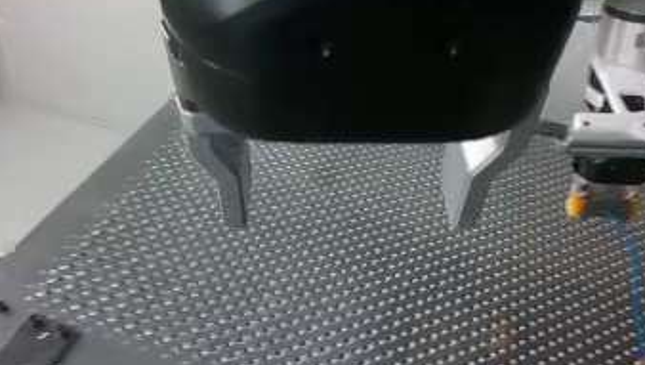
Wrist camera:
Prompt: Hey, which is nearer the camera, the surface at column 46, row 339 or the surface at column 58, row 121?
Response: The surface at column 46, row 339 is nearer the lens.

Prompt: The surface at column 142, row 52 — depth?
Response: Close to 171.7cm.

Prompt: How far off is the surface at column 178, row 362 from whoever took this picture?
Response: Depth: 54.0cm.

